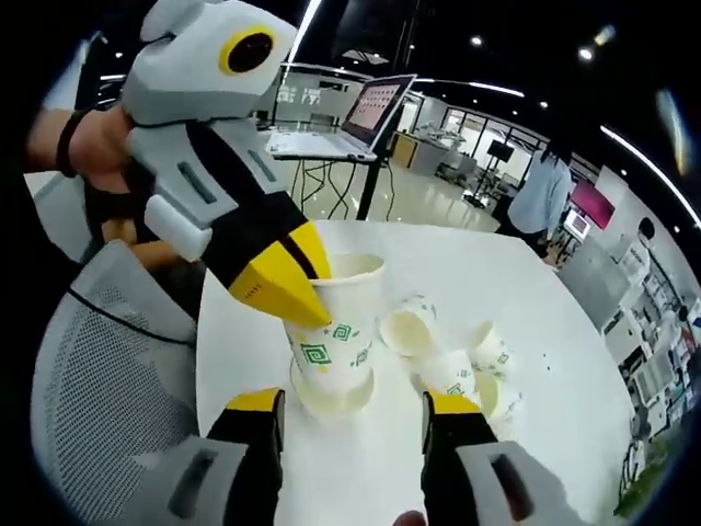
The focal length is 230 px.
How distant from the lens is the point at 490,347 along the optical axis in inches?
10.75

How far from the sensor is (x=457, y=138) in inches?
152.41

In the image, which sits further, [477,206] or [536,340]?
[477,206]

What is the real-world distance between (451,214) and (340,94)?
4.402 meters

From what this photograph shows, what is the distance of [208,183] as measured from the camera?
78mm

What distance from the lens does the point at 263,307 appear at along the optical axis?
96 millimetres

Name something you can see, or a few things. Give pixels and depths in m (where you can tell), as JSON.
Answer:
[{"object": "held cup", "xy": [334, 334], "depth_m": 0.120}, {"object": "table", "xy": [383, 471], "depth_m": 0.184}, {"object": "laptop", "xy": [348, 122], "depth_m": 0.638}, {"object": "grey mesh chair", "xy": [99, 384]}]

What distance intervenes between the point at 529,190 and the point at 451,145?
3.684 m

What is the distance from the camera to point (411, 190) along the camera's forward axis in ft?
10.640

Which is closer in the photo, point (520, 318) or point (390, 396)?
point (390, 396)

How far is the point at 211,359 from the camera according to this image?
0.232 metres

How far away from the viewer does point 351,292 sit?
0.363 feet

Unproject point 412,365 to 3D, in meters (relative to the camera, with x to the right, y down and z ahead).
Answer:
(0.084, 0.120, 0.298)

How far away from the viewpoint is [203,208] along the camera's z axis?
72 mm

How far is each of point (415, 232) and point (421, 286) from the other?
0.716ft

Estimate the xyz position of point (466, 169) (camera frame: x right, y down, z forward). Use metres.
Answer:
(2.480, -2.402, 4.166)

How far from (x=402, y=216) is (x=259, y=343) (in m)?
2.376
